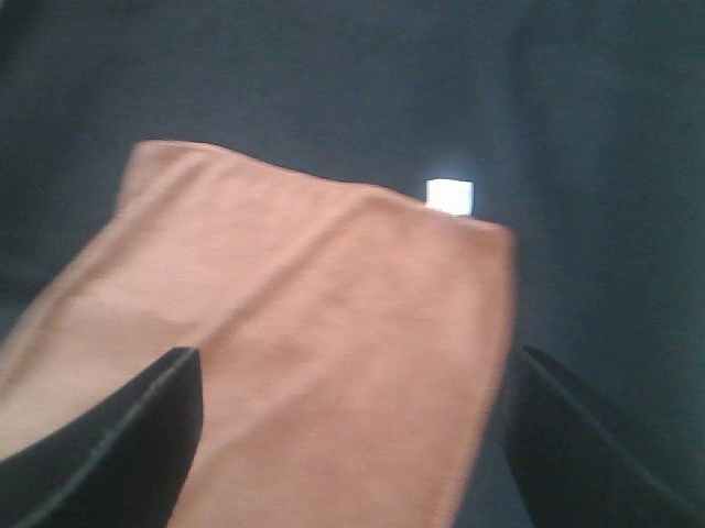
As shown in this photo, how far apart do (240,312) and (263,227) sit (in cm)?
7.0

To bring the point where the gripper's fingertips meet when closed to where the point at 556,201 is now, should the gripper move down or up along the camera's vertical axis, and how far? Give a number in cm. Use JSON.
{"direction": "up", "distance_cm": 6.4}

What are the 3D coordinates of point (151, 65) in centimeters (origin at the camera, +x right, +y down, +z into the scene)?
(-17.3, -15.5, 47.8)

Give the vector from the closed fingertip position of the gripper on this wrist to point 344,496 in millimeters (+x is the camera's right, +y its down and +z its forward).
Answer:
(-6, 129, 232)

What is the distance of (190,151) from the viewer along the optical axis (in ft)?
1.455

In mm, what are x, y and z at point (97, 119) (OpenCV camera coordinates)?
(-214, -106, 467)

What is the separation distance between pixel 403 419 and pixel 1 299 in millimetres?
304

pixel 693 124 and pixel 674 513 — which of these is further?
pixel 693 124

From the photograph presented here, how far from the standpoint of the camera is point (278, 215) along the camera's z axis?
1.403ft

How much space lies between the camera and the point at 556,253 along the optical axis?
1.337 feet

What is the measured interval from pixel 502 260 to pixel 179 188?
25.6 centimetres

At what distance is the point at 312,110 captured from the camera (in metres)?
0.454

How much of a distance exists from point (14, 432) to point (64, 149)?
224 mm

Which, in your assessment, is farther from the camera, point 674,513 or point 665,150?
point 665,150

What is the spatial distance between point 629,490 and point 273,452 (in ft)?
1.039

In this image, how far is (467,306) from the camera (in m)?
0.396

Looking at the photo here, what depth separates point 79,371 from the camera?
0.382 m

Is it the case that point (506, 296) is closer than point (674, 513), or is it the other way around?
point (674, 513)

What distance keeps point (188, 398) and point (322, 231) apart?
30.9 cm

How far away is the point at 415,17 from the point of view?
1.519 ft

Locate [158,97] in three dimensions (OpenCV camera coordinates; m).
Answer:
(-0.166, -0.126, 0.472)

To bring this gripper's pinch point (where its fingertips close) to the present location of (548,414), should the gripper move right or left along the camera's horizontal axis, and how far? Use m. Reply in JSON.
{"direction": "right", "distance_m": 0.034}

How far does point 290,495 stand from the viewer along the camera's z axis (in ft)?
1.151

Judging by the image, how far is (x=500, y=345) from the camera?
382 millimetres

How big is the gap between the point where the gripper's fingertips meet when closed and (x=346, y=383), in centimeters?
26.6
